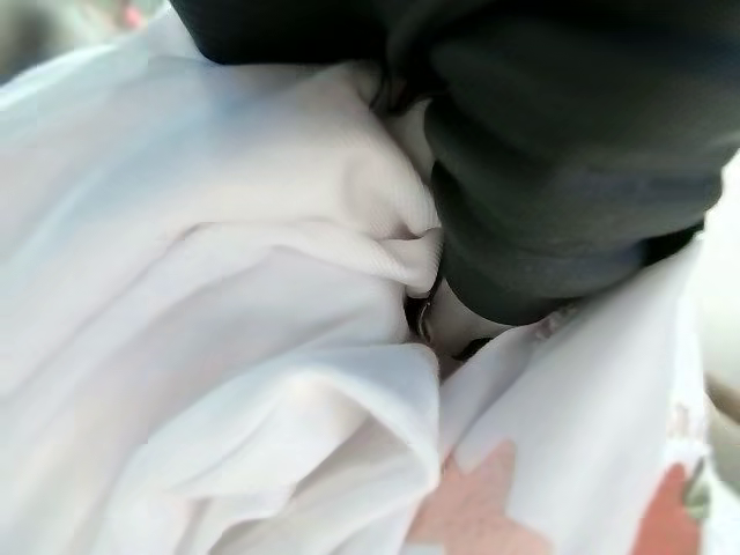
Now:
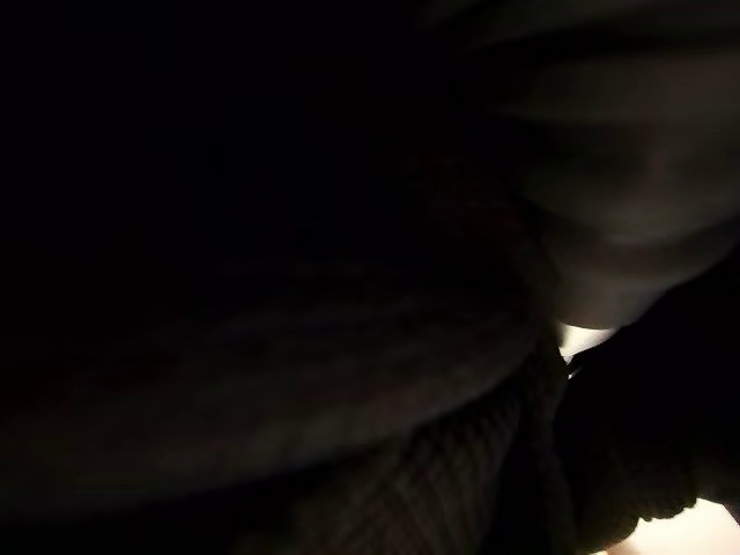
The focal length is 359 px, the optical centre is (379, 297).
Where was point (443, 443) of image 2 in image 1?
moved
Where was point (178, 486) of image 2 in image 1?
on the gripper
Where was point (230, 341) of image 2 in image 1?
on the gripper
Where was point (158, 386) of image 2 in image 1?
on the gripper
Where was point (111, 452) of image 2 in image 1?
on the gripper
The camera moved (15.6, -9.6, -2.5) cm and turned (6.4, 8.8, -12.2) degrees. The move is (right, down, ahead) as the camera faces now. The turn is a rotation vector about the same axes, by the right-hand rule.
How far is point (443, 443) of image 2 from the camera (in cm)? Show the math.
Same point in image 1: it moved, so can't triangulate
Depth by eye ≈ 6.0 cm
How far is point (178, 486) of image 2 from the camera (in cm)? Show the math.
Same point in image 1: it moves with the camera, so can't triangulate
Depth by eye ≈ 4.2 cm
